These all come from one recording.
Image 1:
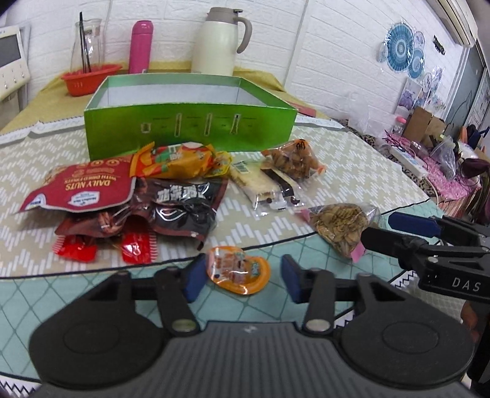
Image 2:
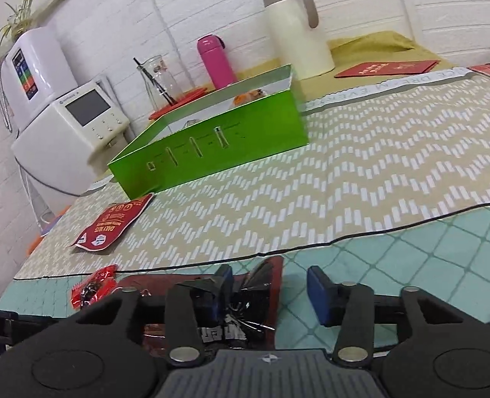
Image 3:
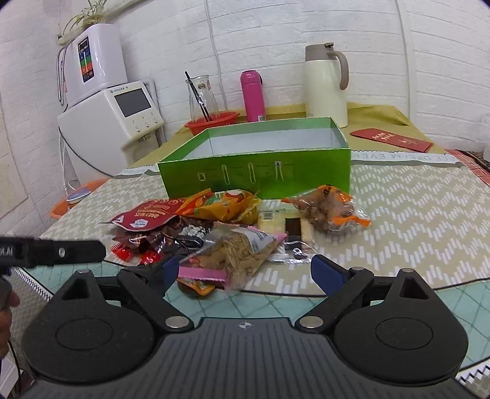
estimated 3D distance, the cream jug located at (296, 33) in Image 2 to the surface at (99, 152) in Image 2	67cm
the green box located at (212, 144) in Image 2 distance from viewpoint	34cm
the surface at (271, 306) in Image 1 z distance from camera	15cm
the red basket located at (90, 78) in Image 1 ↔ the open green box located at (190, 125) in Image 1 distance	41cm
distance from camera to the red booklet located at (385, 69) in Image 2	47cm
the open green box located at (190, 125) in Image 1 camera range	25cm
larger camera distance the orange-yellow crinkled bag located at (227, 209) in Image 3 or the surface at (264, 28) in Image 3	the surface at (264, 28) in Image 3
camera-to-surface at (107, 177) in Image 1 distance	18cm
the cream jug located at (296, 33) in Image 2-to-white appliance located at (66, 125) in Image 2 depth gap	15cm
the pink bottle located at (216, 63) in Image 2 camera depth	71cm
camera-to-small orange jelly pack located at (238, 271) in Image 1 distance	16cm
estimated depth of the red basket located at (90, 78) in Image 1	39cm
